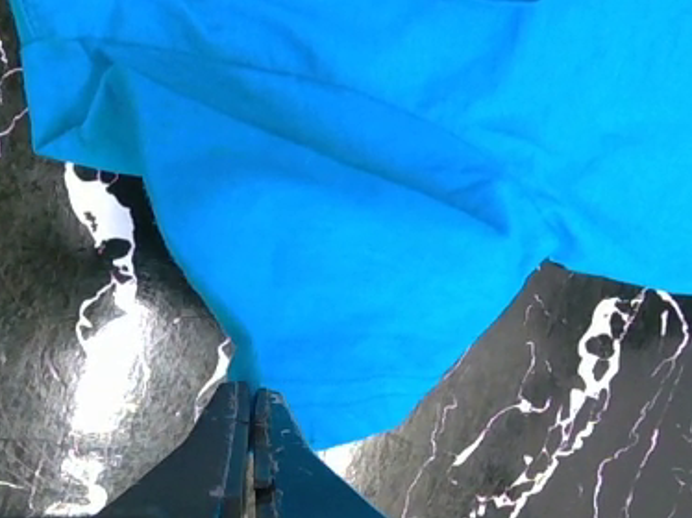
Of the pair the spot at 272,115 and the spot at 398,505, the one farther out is the spot at 398,505.
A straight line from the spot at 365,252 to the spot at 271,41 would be 0.07m long.
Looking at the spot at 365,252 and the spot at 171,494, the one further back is the spot at 365,252.
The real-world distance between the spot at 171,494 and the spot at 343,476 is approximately 0.20m.
